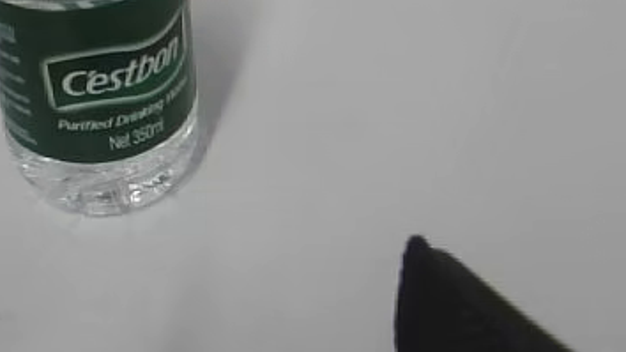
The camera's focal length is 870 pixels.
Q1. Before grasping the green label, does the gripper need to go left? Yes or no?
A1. yes

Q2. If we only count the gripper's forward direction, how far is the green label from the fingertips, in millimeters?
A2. around 114 millimeters

